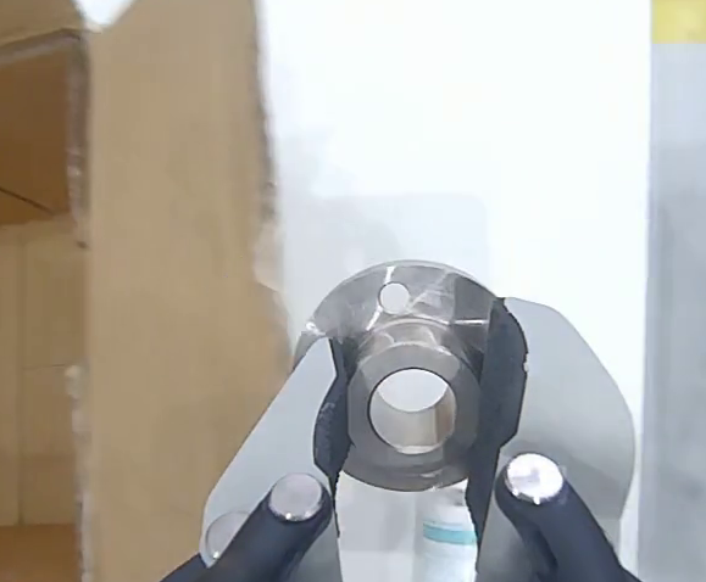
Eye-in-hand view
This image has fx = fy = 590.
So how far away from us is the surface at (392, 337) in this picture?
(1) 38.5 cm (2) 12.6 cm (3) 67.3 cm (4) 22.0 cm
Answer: (2) 12.6 cm
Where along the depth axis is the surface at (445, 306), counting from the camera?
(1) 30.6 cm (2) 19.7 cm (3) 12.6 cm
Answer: (3) 12.6 cm
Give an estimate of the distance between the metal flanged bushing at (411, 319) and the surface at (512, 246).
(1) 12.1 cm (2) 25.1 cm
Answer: (2) 25.1 cm
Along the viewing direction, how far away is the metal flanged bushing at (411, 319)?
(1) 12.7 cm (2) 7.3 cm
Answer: (1) 12.7 cm
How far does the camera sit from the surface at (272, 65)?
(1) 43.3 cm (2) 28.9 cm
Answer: (1) 43.3 cm
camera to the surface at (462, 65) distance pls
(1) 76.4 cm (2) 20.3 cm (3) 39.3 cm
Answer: (3) 39.3 cm
